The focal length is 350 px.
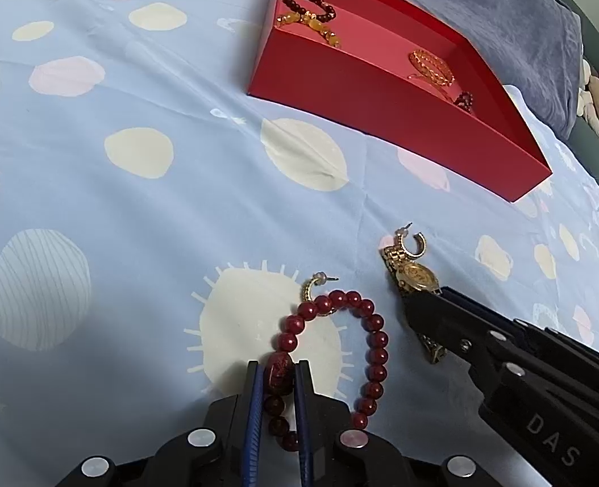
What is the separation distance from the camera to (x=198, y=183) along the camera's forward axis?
152 mm

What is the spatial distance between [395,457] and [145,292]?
100 mm

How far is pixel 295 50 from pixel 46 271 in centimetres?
15.9

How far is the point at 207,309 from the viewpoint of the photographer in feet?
0.414

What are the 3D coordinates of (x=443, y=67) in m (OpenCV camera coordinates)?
(0.172, -0.213, 0.355)

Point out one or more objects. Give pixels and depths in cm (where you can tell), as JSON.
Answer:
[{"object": "blue cloth", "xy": [49, 137], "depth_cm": 13.2}, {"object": "dark red bead bracelet", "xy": [370, 342]}]

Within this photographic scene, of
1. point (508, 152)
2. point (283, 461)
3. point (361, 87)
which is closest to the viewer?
point (283, 461)

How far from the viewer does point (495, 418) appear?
0.270 ft

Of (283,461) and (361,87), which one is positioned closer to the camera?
(283,461)

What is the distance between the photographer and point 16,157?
12.1 centimetres

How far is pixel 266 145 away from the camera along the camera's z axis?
180mm

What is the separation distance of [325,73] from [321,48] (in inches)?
0.67

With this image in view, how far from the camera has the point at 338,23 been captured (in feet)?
1.017

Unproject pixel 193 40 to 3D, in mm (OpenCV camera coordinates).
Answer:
(-71, -145, 209)

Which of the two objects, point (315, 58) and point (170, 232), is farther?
point (315, 58)

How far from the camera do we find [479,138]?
21.2 centimetres

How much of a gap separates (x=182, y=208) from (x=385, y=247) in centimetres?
10.1

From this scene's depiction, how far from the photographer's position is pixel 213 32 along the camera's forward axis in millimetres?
222
